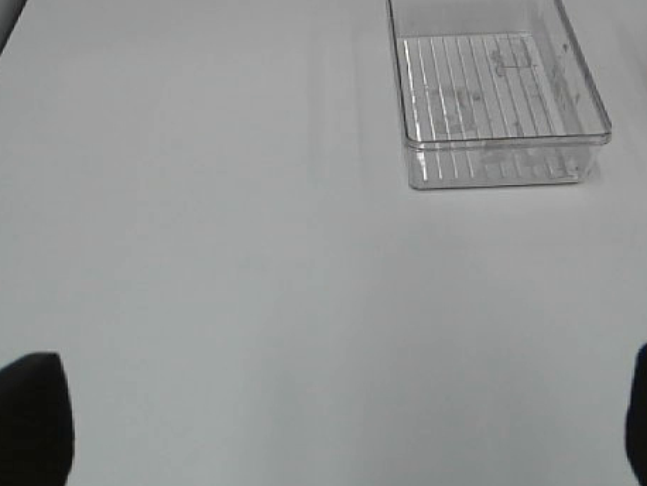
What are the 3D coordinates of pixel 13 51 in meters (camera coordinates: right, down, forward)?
(-0.257, -0.159, 0.587)

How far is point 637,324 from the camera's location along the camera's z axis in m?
0.407

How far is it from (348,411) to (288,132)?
0.737ft

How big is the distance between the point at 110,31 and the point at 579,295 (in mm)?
438

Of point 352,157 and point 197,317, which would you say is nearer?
point 197,317

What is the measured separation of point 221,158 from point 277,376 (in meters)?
0.179

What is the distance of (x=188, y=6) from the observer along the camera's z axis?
621 millimetres

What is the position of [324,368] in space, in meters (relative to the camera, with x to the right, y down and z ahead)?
(0.001, 0.071, 0.397)

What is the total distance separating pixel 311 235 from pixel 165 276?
0.095m

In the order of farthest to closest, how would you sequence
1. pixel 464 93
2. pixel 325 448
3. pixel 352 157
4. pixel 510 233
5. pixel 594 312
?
pixel 464 93 → pixel 352 157 → pixel 510 233 → pixel 594 312 → pixel 325 448

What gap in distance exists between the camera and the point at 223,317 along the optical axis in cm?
42.1

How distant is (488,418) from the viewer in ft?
1.230

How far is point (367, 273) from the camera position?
0.437 m

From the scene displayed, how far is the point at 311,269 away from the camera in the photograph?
440 mm

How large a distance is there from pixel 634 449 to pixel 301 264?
1.083 ft

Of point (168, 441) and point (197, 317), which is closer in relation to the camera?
point (168, 441)

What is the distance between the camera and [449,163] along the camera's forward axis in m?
0.466

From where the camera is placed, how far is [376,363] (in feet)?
1.304

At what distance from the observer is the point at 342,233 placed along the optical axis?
0.456 m

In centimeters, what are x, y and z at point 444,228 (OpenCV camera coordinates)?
(8.0, -1.0, 45.7)

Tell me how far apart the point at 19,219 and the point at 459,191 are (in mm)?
296

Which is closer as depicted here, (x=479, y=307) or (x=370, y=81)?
(x=479, y=307)

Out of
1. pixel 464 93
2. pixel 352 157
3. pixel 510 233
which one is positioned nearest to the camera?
pixel 510 233
